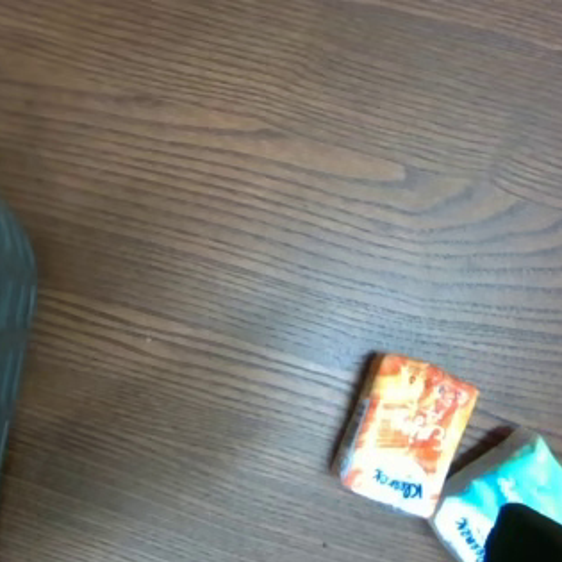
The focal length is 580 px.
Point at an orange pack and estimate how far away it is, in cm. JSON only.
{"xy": [405, 429], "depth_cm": 30.5}
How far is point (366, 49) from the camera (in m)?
0.334
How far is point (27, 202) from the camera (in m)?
0.338
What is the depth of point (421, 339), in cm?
33.1
